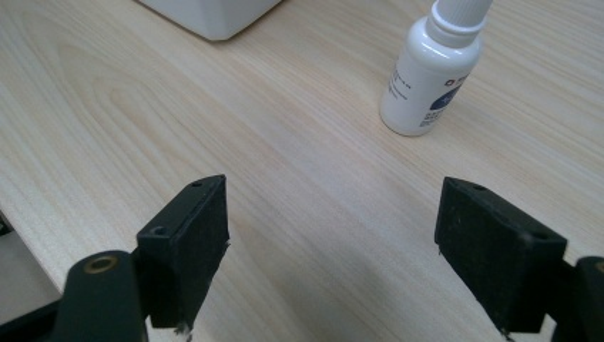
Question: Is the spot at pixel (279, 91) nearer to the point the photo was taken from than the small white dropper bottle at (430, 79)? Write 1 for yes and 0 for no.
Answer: 0

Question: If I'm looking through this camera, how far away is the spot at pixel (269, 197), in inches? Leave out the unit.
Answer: 5.7

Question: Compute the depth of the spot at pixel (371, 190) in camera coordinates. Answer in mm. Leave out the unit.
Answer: 150

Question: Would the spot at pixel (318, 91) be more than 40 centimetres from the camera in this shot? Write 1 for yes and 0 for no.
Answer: 0

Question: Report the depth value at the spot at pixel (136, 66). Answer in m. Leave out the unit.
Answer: 0.179

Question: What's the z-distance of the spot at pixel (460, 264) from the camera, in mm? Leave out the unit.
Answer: 86

